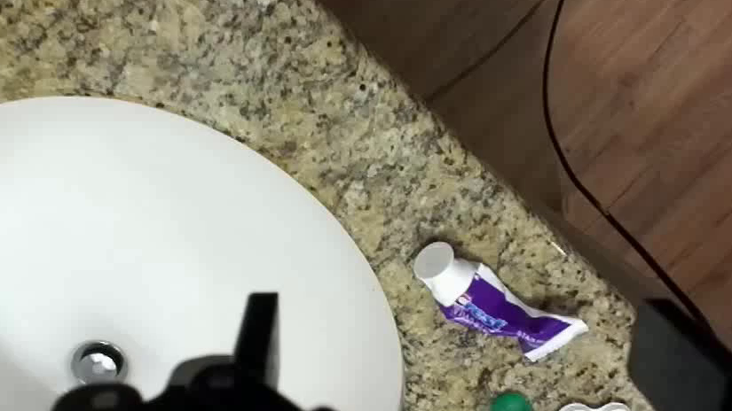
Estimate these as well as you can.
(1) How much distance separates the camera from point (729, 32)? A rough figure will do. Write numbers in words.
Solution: One hundred forty centimetres
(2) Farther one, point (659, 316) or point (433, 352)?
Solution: Point (433, 352)
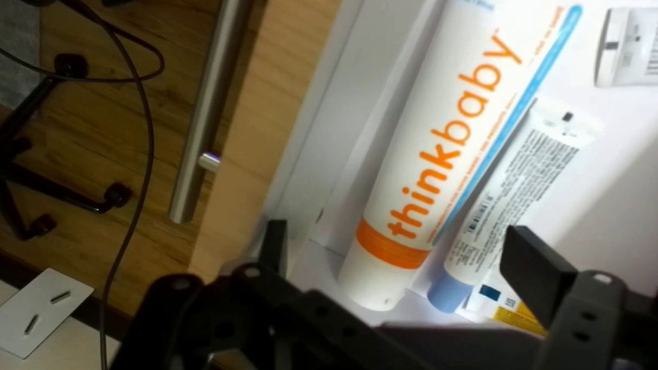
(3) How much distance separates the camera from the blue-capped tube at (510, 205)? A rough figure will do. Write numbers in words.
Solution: Eighteen centimetres
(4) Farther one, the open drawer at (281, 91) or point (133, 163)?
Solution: Point (133, 163)
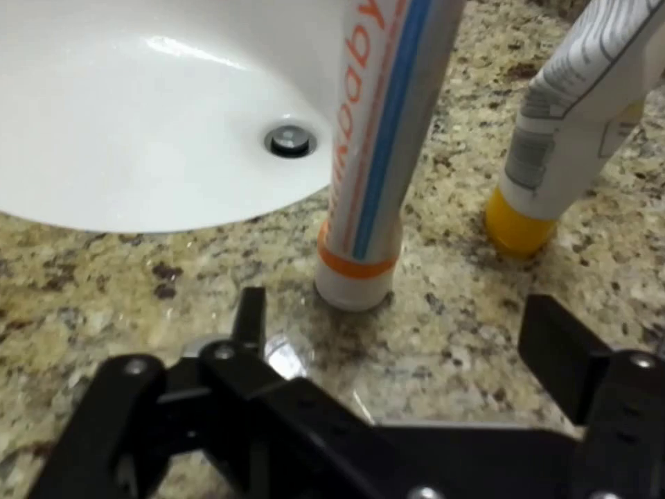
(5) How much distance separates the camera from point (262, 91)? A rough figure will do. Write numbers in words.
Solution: Fifty-two centimetres
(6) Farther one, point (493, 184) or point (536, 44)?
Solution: Point (536, 44)
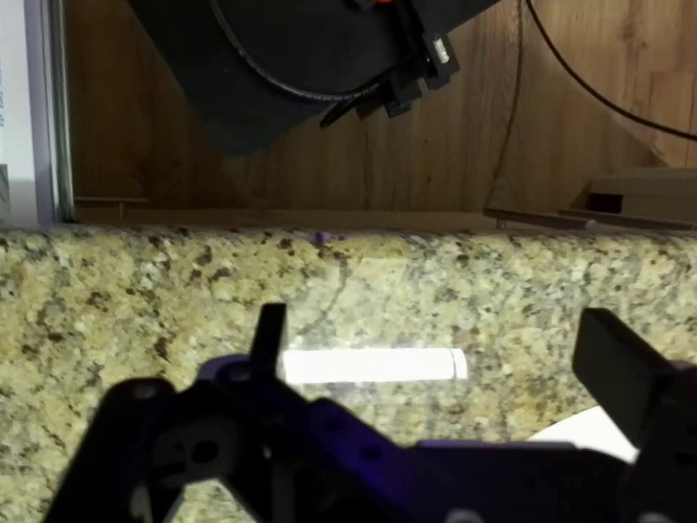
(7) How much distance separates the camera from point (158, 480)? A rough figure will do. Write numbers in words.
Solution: Ten centimetres
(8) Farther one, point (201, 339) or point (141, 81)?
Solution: Point (141, 81)
